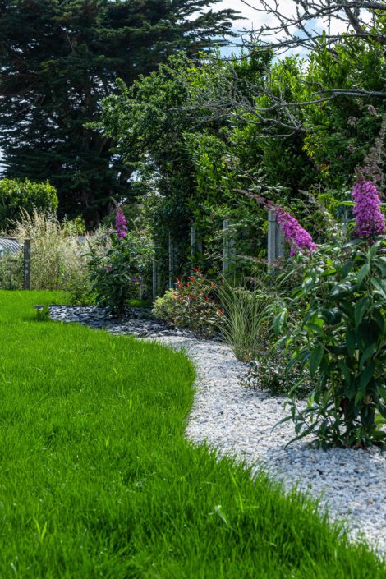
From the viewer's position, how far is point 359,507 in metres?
2.46

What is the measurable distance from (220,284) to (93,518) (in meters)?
5.89

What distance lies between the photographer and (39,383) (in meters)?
4.41

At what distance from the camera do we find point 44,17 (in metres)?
23.2

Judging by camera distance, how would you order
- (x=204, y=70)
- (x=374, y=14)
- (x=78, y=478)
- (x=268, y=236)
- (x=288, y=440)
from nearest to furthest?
1. (x=78, y=478)
2. (x=288, y=440)
3. (x=374, y=14)
4. (x=268, y=236)
5. (x=204, y=70)

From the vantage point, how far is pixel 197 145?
9.29m

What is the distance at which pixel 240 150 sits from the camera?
26.2 feet

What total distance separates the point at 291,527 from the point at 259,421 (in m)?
1.57

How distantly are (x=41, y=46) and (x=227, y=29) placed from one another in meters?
7.59

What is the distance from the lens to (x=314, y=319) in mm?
2988

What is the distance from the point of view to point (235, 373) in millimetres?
5117

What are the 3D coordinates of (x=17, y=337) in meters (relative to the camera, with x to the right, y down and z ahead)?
(-1.91, 0.53, 6.48)

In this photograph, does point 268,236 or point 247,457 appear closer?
point 247,457

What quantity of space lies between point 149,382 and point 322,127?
294cm

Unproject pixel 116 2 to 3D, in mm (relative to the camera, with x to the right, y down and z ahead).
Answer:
(-3201, -11981, 24781)

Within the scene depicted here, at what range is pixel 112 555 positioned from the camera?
6.83 ft

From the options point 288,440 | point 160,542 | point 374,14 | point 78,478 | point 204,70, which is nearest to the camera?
point 160,542

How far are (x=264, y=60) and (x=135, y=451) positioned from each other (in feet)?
25.9

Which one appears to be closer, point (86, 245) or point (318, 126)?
point (318, 126)

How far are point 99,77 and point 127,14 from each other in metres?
3.13

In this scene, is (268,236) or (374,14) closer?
(374,14)

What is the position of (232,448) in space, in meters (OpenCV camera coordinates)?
(0.21, 0.83, 3.12)

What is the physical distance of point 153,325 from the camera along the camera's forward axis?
820 cm
